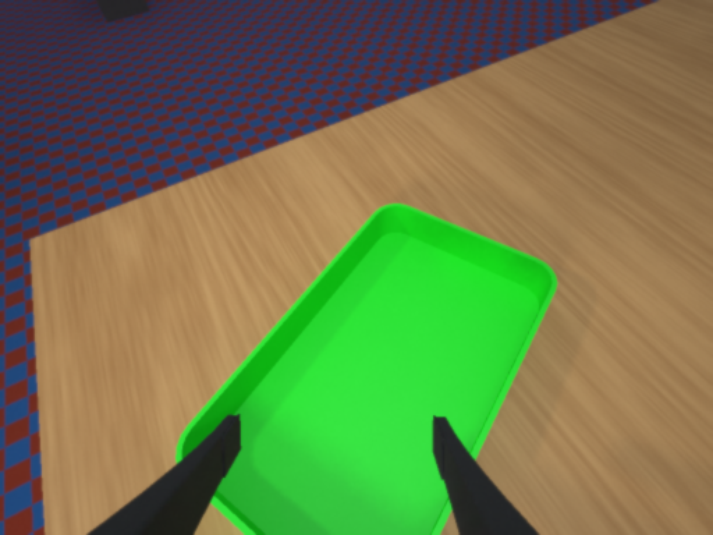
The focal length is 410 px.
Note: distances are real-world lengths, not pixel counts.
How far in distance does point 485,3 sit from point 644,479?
2504 mm

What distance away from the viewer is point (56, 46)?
220.7 centimetres

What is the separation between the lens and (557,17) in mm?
1991

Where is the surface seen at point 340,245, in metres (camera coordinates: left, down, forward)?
(0.012, -0.017, 0.317)

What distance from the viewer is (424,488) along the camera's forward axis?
210 millimetres

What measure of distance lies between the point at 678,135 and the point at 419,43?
5.981 feet

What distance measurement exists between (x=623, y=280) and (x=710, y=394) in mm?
82

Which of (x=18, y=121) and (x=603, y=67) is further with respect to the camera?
(x=18, y=121)

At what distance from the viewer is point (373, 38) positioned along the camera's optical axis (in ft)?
6.55

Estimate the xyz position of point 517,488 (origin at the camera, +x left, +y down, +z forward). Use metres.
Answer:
(-0.083, 0.113, 0.210)

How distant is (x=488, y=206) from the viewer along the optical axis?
33.0 centimetres

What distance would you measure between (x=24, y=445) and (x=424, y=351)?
3.579ft

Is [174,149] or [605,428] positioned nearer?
[605,428]

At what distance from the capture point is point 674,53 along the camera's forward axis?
449 mm

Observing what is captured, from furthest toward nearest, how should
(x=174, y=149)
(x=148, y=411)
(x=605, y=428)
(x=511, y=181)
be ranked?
(x=174, y=149) > (x=511, y=181) > (x=148, y=411) > (x=605, y=428)

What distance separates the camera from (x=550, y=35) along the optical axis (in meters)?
1.89

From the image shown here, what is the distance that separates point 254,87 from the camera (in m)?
1.80

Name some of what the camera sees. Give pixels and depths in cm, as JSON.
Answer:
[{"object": "tray", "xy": [376, 381], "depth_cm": 24.6}]
